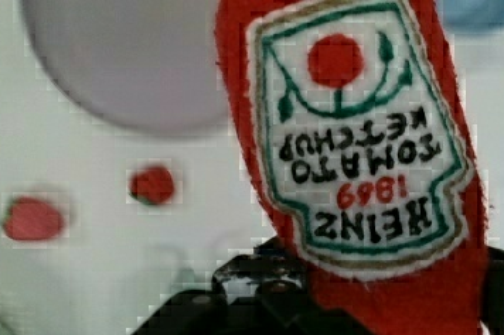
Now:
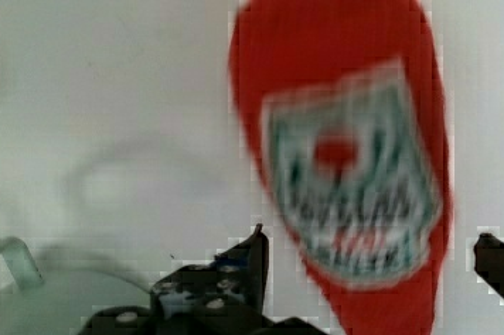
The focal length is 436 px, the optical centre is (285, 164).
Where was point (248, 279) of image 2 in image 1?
on the gripper
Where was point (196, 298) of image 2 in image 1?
on the gripper
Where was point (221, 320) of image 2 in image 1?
on the gripper
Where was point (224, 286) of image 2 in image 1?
on the gripper
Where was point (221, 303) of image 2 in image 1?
on the gripper
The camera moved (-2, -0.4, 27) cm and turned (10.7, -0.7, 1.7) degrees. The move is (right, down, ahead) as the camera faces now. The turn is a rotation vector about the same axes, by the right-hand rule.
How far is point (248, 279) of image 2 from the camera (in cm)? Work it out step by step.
Same point in image 1: it moves with the camera, so can't triangulate
Depth ≈ 11.8 cm
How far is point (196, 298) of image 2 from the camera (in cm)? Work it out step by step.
Same point in image 1: it moves with the camera, so can't triangulate
Depth ≈ 10.8 cm
